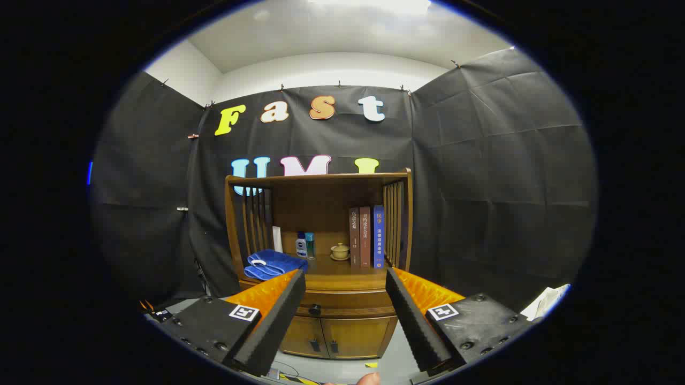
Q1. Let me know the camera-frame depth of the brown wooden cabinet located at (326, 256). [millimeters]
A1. 753mm.

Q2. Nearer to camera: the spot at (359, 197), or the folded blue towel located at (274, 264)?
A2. The folded blue towel located at (274, 264).

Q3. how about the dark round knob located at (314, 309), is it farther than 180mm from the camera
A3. Yep.

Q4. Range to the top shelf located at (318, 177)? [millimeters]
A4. 466mm.

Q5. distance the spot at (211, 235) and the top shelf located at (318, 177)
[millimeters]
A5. 1269mm.

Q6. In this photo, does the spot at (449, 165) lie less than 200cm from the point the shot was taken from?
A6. Yep.

